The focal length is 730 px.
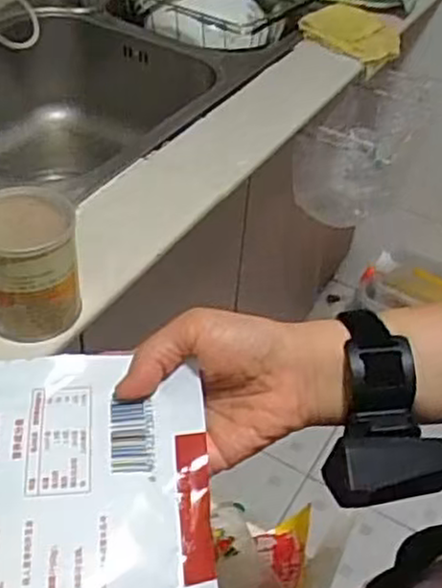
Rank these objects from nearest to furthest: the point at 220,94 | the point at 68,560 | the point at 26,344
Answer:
the point at 68,560 < the point at 26,344 < the point at 220,94

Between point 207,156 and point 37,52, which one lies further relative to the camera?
point 37,52

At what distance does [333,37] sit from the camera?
1.150 metres

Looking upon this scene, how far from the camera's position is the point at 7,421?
0.372m

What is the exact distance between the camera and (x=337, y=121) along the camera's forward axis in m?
1.306

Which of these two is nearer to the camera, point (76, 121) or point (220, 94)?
point (220, 94)

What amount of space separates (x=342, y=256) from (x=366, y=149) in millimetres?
715

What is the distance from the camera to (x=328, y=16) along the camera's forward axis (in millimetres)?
1181

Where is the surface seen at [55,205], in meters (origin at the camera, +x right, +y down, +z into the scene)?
(-0.142, -0.076, 0.624)

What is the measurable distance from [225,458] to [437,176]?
54.02 inches

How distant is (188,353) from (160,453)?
0.054 m

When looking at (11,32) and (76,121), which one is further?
(76,121)

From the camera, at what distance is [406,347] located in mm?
399

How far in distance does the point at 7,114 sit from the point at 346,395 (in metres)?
0.946

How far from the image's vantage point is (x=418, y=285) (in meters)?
1.588

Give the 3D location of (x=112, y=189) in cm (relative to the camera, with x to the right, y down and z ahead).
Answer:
(-11.9, -11.5, 80.1)

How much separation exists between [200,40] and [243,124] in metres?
0.274

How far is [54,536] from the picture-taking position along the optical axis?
33.5 centimetres

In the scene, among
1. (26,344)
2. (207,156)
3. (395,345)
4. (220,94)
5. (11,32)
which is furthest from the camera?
(11,32)

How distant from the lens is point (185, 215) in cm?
77.9

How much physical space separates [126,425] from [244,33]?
844 millimetres

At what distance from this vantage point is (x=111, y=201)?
78.1 cm

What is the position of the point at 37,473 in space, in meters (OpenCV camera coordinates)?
(-0.088, 0.087, 0.354)
